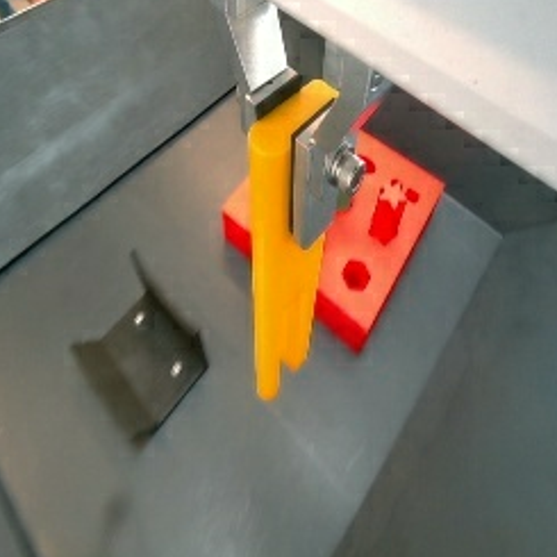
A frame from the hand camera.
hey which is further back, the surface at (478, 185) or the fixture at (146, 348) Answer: surface at (478, 185)
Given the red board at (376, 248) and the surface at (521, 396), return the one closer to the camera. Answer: surface at (521, 396)
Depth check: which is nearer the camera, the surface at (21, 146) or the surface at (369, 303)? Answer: surface at (369, 303)
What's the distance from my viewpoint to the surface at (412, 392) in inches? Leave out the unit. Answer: 17.1
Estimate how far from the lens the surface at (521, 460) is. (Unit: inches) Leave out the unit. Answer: 12.1
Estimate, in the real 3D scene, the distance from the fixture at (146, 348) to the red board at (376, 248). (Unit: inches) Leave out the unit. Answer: 12.1
